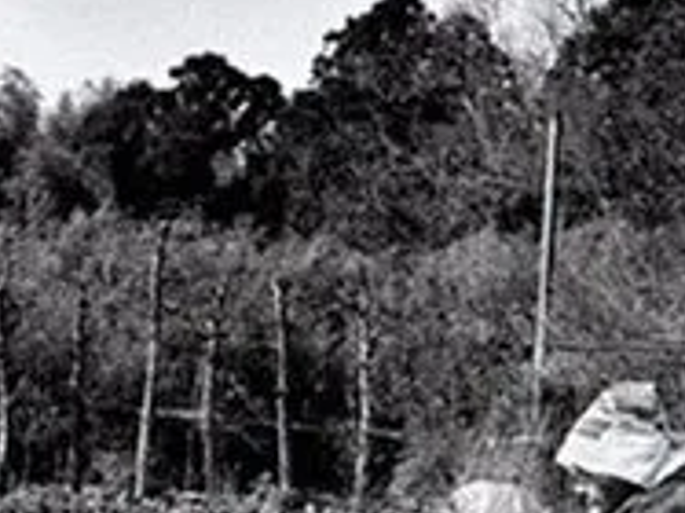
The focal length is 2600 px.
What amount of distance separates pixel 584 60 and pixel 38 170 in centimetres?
1001

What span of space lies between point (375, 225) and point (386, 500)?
16281mm

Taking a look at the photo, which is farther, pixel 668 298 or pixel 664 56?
pixel 664 56

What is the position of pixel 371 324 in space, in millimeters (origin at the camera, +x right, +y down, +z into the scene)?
(292, 677, 25938)

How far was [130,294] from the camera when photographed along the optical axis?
1131 inches

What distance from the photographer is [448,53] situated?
148 ft

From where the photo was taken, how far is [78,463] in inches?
978

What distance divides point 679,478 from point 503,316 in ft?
72.1

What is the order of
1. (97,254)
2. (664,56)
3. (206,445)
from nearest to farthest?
(206,445)
(97,254)
(664,56)

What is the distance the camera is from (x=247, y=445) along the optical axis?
2757 centimetres

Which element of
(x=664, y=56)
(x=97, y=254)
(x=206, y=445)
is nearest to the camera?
(x=206, y=445)

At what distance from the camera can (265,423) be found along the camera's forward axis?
84.5 feet

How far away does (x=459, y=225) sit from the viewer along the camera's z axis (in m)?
40.0

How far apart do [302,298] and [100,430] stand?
3.23 m

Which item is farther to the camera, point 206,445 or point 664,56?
point 664,56

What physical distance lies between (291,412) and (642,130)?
9.43 m

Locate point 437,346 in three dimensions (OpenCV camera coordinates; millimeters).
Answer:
(985, 929, 26891)

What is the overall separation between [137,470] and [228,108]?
22343 millimetres

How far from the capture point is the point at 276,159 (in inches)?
1720

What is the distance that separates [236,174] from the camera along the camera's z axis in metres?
43.8

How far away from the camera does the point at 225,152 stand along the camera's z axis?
44496mm

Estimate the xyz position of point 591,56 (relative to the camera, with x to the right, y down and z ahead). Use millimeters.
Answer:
(4219, -3377, 44270)
